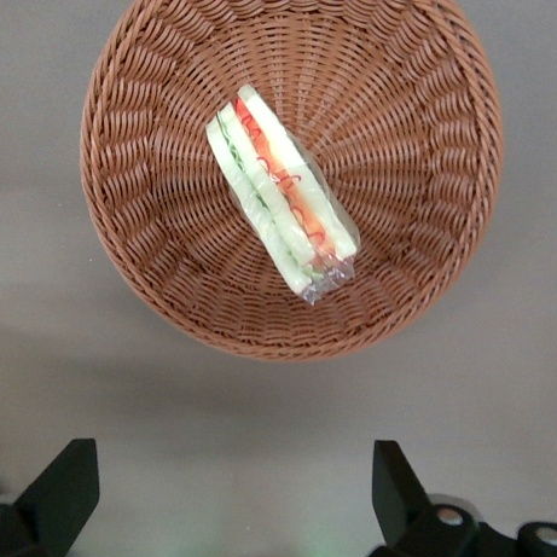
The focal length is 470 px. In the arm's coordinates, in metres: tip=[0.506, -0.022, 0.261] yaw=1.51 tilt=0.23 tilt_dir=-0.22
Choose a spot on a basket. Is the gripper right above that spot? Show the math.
Basket: at (379, 83)
Spot straight below the gripper: (267, 247)
Error right in the image ≈ 0.083 m
Error up in the image ≈ 0.123 m
Image right, in the arm's axes = (cos(yaw), sin(yaw)) = (cos(1.51), sin(1.51)) = (0.061, 0.998)
Image up, in the arm's axes = (-sin(yaw), cos(yaw)) = (-0.998, 0.061)
Move = error right × image right + error up × image up = 0.083 × (0.061, 0.998) + 0.123 × (-0.998, 0.061) = (-0.118, 0.090) m
Goal = tip + move = (0.506, -0.022) + (-0.118, 0.090) = (0.388, 0.068) m
Length of the move = √((-0.118)² + 0.090²) = 0.148 m
Lined up (within 0.02 m)? 0.148 ≥ 0.02, so no
